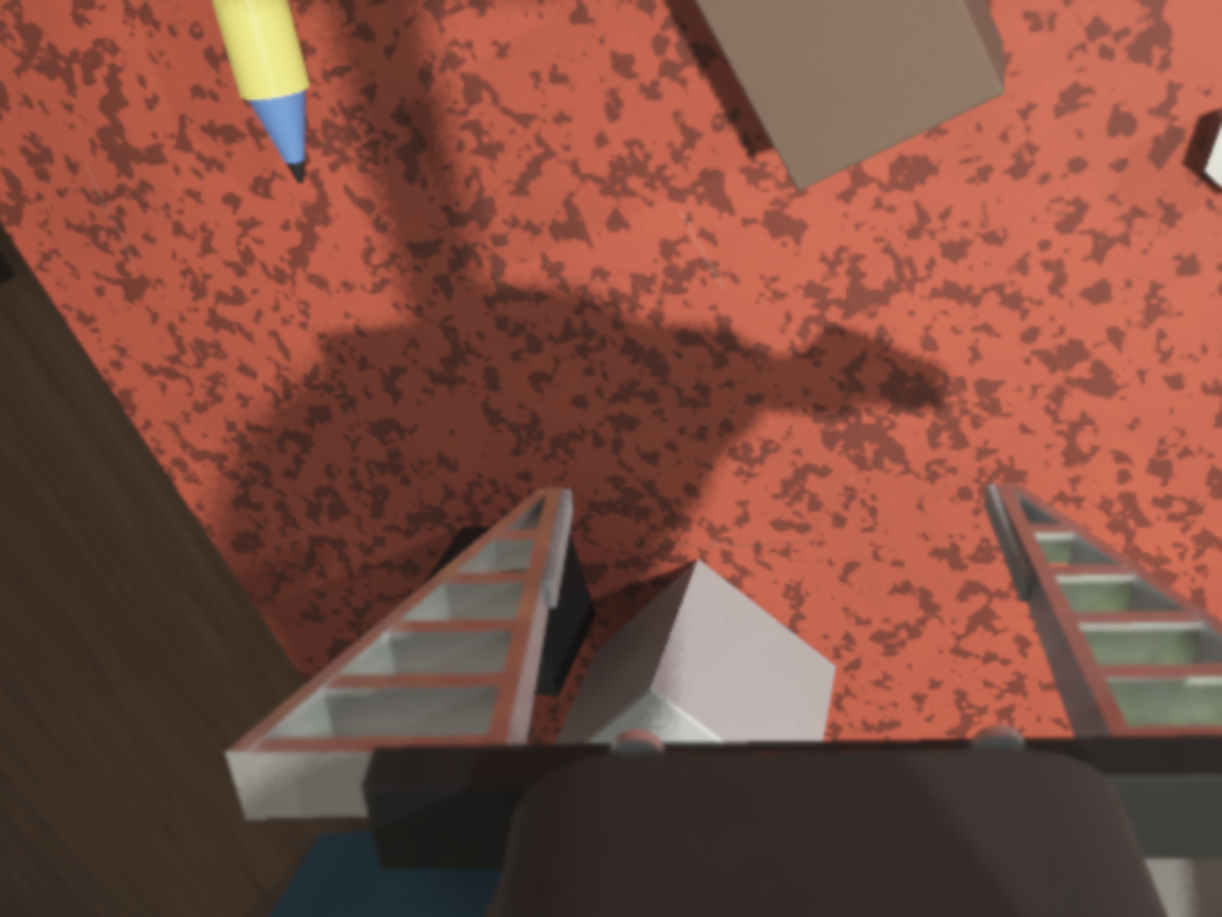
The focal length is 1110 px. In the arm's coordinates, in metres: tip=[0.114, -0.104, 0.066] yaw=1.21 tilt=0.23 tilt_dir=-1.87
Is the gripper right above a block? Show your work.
Block: at (856, 23)
Going straight down, the gripper lands at: (849, 256)
Gap right in the image: about 0.003 m
Gap up in the image: about 0.055 m
Image right, in the arm's axes = (cos(yaw), sin(yaw)) = (cos(1.21), sin(1.21)) = (0.353, 0.936)
Image up, in the arm's axes = (-sin(yaw), cos(yaw)) = (-0.936, 0.353)
Move = gap right * image right + gap up * image up = 0.003 * (0.353, 0.936) + 0.055 * (-0.936, 0.353) = (-0.050, 0.022) m
Target = tip + move = (0.114, -0.104) + (-0.050, 0.022) = (0.064, -0.082) m
Distance to move = sqrt((-0.050)^2 + 0.022^2) = 0.055 m
Lined up (within 0.02 m)? 0.055 >= 0.02, so no
